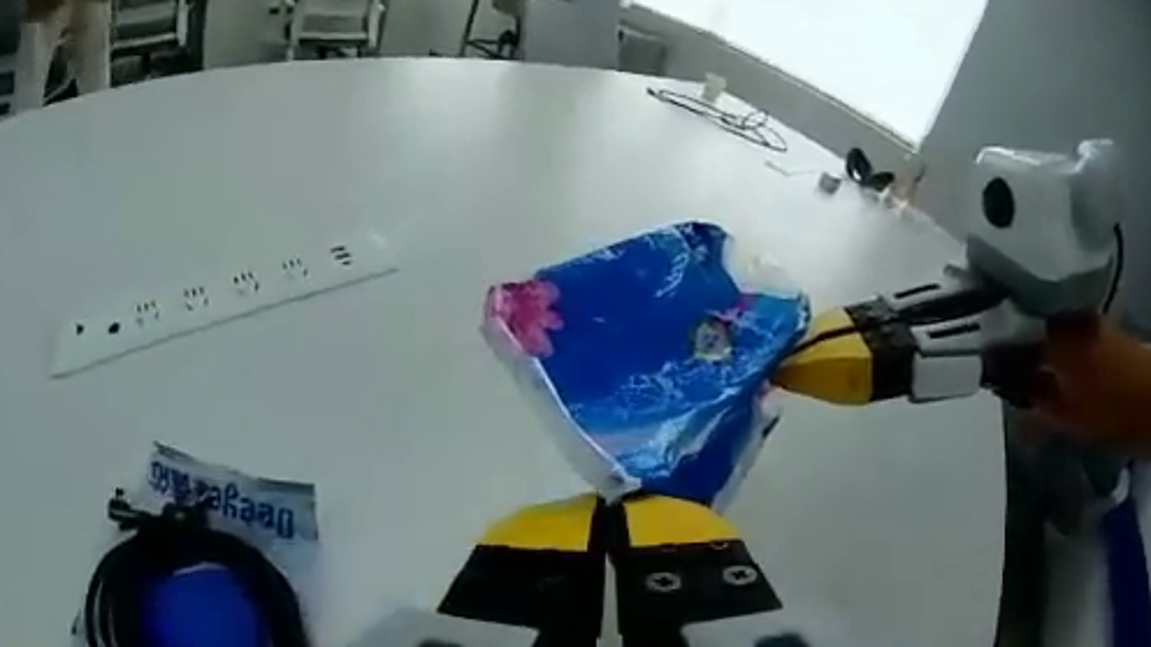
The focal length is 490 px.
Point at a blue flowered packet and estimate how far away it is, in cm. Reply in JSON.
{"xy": [646, 342], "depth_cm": 14.7}
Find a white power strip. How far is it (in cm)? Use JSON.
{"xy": [221, 293], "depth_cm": 26.3}
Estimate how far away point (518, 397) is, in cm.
30.0
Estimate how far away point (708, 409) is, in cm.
13.8
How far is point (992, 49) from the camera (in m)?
1.385
